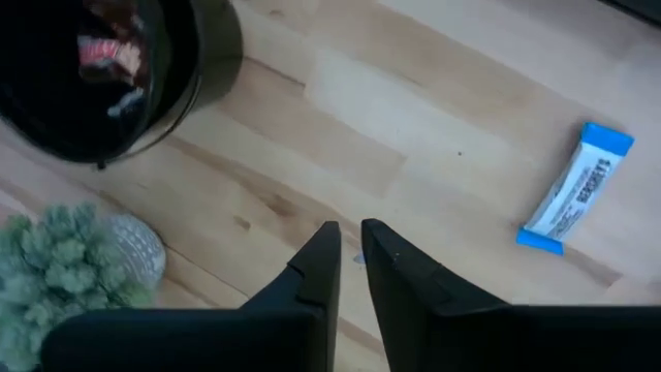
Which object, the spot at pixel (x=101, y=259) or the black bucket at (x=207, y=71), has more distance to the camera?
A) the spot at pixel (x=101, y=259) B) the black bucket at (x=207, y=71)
A
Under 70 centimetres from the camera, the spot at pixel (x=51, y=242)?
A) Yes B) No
A
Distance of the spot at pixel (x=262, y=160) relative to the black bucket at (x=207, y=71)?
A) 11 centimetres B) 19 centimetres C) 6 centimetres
A
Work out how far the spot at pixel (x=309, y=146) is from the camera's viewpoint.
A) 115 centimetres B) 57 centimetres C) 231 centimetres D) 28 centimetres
D
